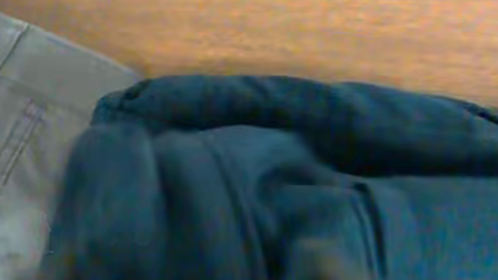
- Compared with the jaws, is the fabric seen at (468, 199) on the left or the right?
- right
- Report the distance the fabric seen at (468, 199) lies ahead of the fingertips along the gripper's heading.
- 0.081 m
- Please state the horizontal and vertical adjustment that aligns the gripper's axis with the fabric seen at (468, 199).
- right: 0.115 m, down: 0.048 m
